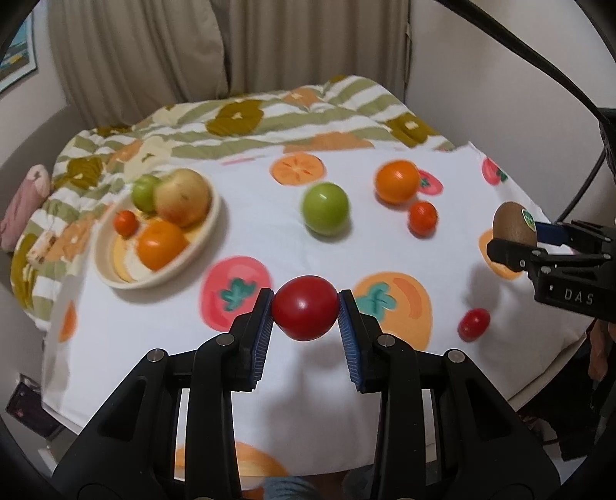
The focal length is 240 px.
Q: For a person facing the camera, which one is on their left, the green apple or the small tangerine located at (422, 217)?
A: the small tangerine
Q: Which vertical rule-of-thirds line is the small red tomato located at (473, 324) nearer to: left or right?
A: right
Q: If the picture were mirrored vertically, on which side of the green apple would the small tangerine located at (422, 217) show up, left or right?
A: right
